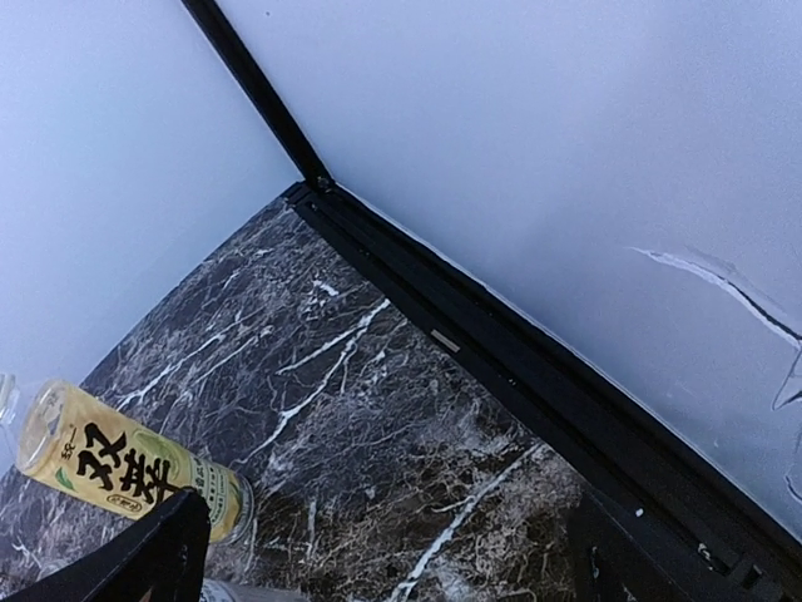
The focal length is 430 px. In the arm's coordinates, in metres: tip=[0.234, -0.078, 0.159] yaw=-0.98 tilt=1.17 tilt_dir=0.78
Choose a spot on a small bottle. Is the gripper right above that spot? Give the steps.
Small bottle: pixel (68, 442)
Where the gripper would land: (504, 558)
Offset right in the image ≈ -0.184 m
Offset up in the image ≈ 0.033 m
Image right, in the arm's axes = (cos(yaw), sin(yaw)) = (cos(-0.98), sin(-0.98)) = (0.557, -0.830)
Image up, in the arm's axes = (-sin(yaw), cos(yaw)) = (0.830, 0.557)
Move = offset right * image right + offset up * image up = -0.184 * (0.557, -0.830) + 0.033 * (0.830, 0.557) = (-0.075, 0.171) m
Target = tip + move = (0.234, -0.078) + (-0.075, 0.171) = (0.159, 0.093) m
Distance to move = sqrt((-0.075)^2 + 0.171^2) = 0.187 m
Lined up (within 0.02 m)? 0.187 >= 0.02, so no
